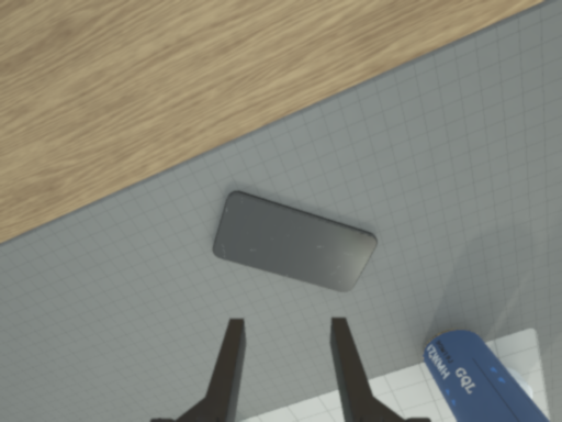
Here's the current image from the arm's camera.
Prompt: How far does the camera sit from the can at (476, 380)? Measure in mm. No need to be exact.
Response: about 274 mm

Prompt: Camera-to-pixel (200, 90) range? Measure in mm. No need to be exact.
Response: about 1029 mm

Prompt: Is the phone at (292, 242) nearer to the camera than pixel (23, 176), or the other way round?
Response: the phone at (292, 242)

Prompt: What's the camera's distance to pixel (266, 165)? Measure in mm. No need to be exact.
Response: about 251 mm

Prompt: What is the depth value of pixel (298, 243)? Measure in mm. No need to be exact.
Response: about 274 mm

